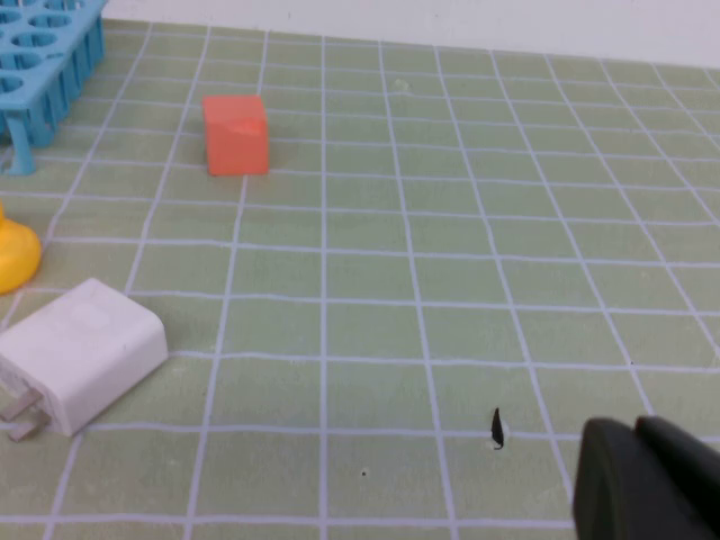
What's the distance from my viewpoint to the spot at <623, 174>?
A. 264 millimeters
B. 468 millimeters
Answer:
B
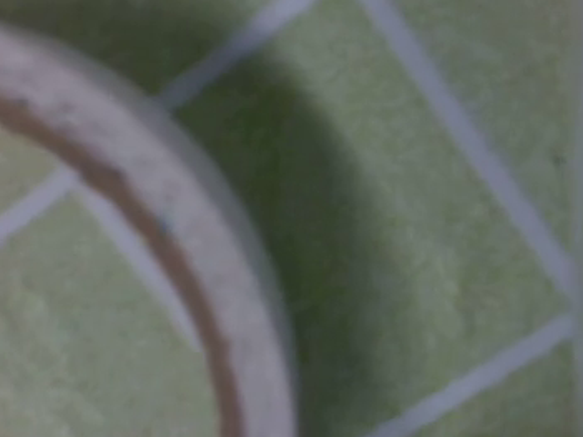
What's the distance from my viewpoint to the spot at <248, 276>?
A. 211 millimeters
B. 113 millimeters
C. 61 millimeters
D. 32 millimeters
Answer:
B
